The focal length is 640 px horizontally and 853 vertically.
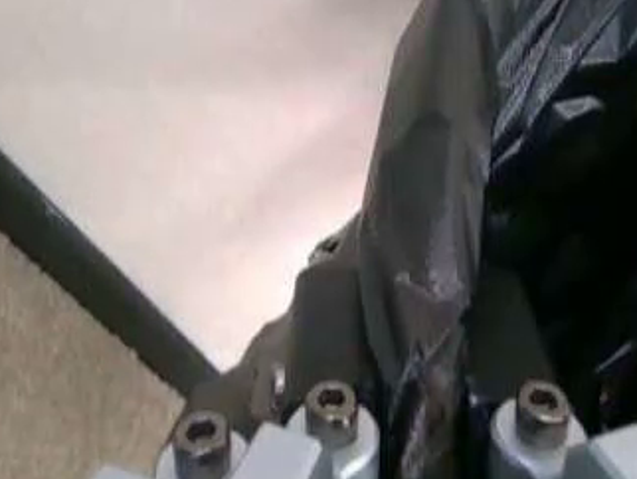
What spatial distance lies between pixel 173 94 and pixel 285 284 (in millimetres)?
176

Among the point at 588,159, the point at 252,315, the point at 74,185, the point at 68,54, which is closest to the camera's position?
the point at 588,159

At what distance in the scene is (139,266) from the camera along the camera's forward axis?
54.6 centimetres

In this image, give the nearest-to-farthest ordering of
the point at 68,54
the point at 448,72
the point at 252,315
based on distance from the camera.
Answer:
1. the point at 448,72
2. the point at 68,54
3. the point at 252,315

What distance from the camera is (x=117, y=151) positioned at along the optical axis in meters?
0.460

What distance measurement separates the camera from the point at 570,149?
0.491 ft

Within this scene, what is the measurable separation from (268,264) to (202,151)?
109mm

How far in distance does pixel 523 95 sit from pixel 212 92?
1.028 ft

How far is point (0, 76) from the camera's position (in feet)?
1.380

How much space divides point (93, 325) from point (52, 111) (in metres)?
0.190

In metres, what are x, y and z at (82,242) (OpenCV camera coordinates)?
(-0.192, 0.002, 0.525)

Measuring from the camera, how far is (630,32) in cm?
14.2

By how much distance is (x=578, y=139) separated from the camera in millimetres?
149

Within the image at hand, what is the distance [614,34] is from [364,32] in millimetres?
257

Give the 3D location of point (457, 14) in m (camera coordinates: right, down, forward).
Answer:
(0.026, -0.031, 0.118)

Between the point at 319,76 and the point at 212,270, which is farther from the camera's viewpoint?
the point at 212,270

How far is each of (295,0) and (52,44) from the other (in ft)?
0.510

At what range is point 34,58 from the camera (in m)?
0.410

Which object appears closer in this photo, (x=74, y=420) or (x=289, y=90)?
(x=289, y=90)

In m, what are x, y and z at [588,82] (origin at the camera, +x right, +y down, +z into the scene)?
(0.062, -0.027, 0.143)

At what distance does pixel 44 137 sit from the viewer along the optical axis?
45.5 cm

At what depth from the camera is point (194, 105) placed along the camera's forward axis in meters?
0.432
